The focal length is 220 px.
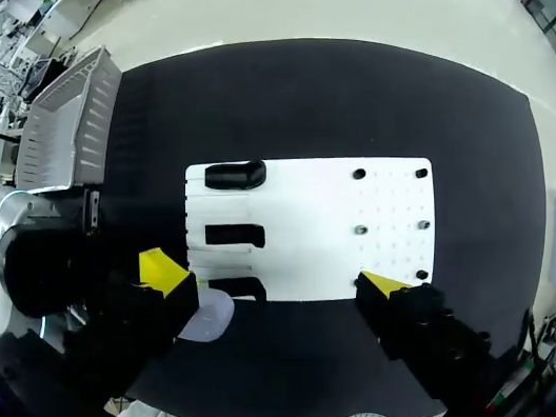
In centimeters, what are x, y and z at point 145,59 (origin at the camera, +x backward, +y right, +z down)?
(-27.8, -23.9, -26.1)

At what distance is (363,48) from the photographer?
0.778ft

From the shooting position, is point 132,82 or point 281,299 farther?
point 132,82

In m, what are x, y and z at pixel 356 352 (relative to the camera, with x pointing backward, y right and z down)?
(-0.231, 0.099, 0.187)

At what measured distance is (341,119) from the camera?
0.783 feet

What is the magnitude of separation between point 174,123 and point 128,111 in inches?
4.18

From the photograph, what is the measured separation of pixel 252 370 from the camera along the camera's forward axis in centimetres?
24.3

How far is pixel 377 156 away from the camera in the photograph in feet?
0.767

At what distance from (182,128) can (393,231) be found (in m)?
0.285

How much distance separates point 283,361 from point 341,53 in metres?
0.417

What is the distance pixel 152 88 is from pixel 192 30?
0.134m

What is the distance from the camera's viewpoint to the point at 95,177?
0.253m

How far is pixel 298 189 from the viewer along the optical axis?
237 millimetres

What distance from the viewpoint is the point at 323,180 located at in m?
0.234

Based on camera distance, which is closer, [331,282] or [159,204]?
[331,282]

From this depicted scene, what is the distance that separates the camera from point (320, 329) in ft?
0.774

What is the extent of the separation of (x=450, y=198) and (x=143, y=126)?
0.431 m

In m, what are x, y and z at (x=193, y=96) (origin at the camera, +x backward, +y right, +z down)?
(-0.258, -0.116, -0.150)

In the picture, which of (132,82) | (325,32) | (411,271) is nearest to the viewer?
(411,271)

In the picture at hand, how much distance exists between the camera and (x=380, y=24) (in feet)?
0.787

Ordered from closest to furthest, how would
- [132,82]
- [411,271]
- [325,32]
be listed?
[411,271] → [325,32] → [132,82]

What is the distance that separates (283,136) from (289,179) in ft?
0.169
